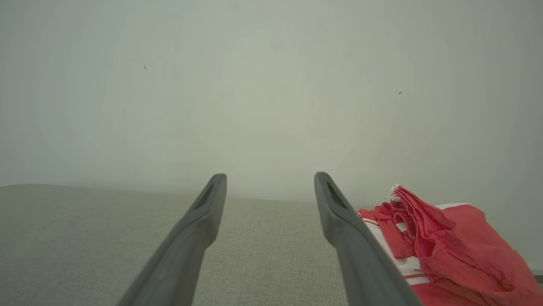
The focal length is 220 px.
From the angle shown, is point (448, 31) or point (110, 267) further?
point (448, 31)

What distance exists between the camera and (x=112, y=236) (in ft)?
1.057

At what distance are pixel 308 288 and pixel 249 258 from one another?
0.087m

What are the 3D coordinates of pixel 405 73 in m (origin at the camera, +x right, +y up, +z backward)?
(0.283, 0.167, -0.467)

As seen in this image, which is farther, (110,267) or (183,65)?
(183,65)

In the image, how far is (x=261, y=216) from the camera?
1.243 feet

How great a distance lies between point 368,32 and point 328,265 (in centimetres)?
44.8

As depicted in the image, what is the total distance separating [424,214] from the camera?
9.87 inches

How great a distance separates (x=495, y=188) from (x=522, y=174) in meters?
0.067

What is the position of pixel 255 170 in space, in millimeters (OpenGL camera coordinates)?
(-42, -46, -573)

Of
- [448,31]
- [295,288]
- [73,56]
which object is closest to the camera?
[295,288]

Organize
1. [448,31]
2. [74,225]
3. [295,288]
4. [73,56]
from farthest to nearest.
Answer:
1. [73,56]
2. [448,31]
3. [74,225]
4. [295,288]

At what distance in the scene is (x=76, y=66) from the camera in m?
0.559

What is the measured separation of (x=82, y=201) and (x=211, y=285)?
14.23 inches

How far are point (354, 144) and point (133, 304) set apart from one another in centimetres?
52.7

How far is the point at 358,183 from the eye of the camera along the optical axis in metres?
0.545

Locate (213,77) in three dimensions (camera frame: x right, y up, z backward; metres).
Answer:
(-0.132, 0.171, -0.522)

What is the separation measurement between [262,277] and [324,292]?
0.246ft

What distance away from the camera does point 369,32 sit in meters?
0.456

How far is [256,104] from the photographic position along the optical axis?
0.526 metres

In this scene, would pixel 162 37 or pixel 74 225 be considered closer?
pixel 74 225

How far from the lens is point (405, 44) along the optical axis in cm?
45.2

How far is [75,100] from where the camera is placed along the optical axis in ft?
1.918
